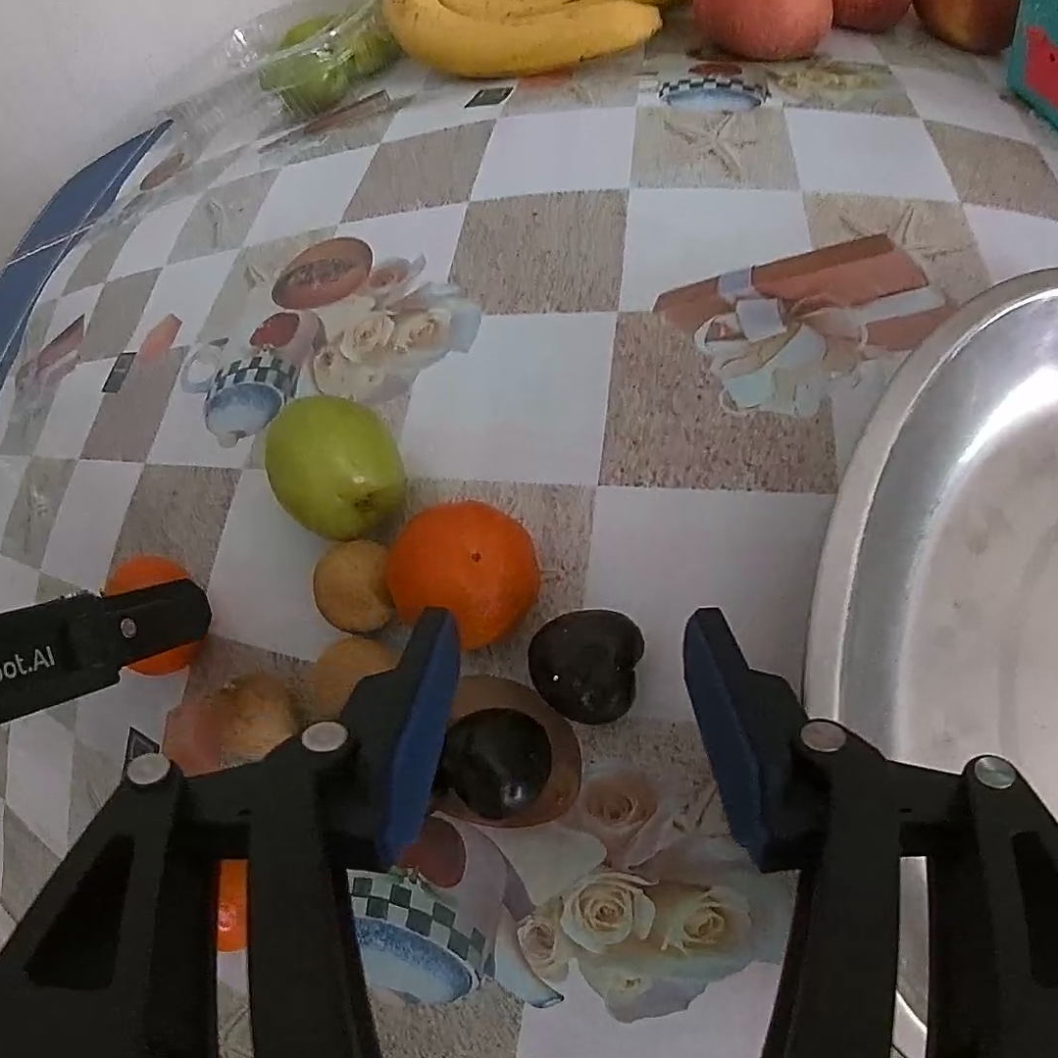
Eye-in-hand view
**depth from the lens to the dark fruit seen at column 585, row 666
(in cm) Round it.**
The estimated depth of the dark fruit seen at column 585, row 666 from the camera is 13 cm.

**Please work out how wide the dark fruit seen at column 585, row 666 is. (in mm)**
The dark fruit seen at column 585, row 666 is approximately 25 mm in width.

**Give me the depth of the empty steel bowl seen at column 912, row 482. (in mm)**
The camera is separated from the empty steel bowl seen at column 912, row 482 by 128 mm.

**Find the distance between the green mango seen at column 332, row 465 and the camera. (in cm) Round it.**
Seen from the camera, the green mango seen at column 332, row 465 lies at a depth of 15 cm.

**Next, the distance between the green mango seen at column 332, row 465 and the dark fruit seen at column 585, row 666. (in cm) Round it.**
In the real scene, the green mango seen at column 332, row 465 and the dark fruit seen at column 585, row 666 are separated by 8 cm, point to point.

